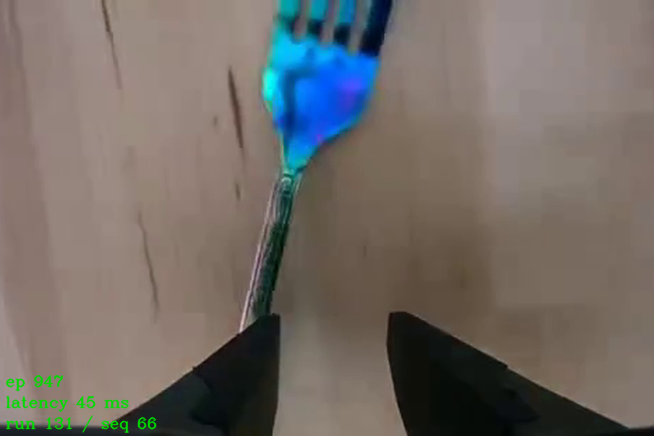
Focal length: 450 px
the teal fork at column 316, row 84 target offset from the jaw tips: Left by 0.01 meters, up by 0.06 meters and forward by 0.01 meters.
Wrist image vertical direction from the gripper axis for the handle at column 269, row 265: Up.
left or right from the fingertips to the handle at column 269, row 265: Left.
